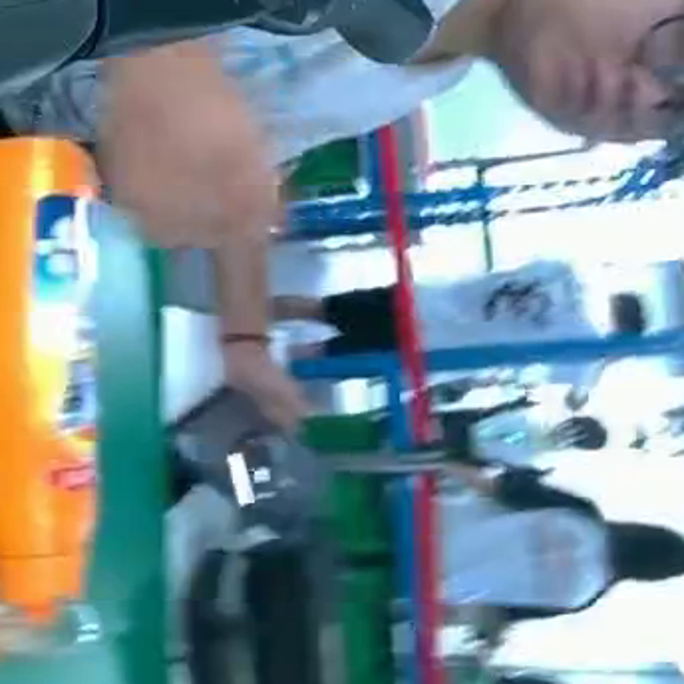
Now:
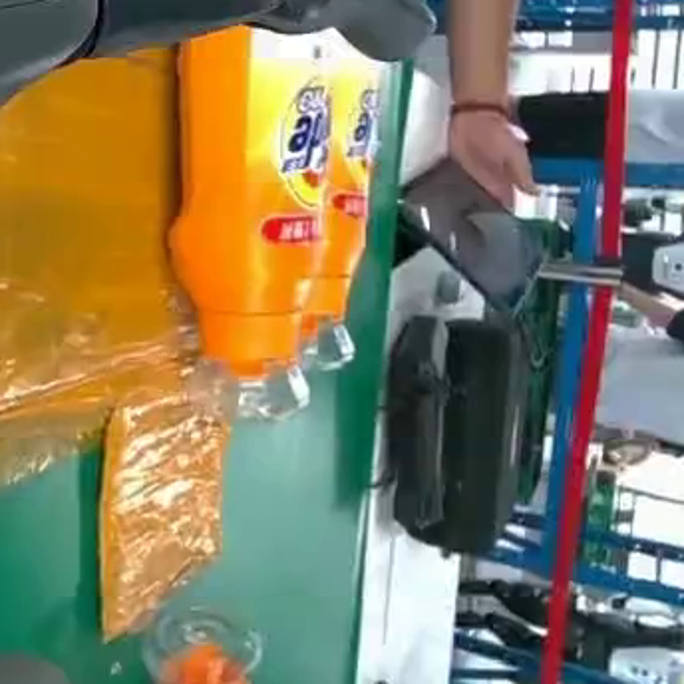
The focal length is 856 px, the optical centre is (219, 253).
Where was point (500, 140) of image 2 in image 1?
[268, 360]
